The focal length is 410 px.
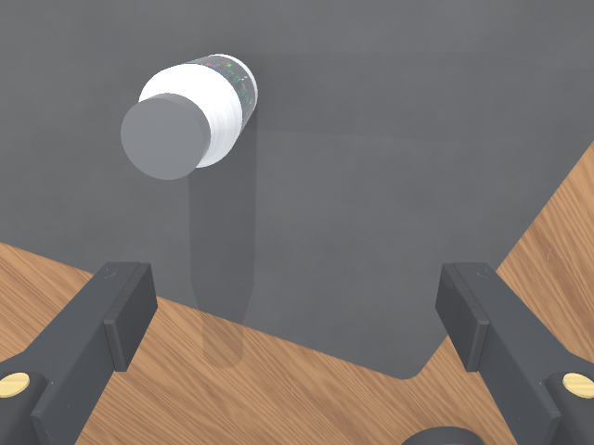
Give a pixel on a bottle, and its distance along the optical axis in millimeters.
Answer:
[188, 116], 147 millimeters

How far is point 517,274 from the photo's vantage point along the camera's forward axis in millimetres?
320

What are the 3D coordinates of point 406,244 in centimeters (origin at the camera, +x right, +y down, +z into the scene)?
(8.2, 1.6, 30.8)

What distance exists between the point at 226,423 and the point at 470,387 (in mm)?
227

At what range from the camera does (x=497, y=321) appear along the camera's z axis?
84 millimetres

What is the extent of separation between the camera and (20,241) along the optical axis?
0.311 metres

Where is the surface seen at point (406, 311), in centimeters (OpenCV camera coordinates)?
(8.8, 7.2, 33.4)

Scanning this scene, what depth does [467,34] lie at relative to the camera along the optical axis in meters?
0.248

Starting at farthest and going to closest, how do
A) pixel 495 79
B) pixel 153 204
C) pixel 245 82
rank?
pixel 153 204 → pixel 495 79 → pixel 245 82

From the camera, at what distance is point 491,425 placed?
0.392 metres

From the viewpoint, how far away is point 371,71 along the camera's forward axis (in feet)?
0.843

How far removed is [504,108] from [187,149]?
21.2 centimetres

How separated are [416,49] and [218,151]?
0.485ft

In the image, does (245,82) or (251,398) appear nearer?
(245,82)

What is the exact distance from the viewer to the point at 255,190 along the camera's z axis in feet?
0.956

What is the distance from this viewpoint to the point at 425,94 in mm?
262

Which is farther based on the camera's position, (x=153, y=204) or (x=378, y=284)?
(x=378, y=284)

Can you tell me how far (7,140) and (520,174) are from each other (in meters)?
0.347
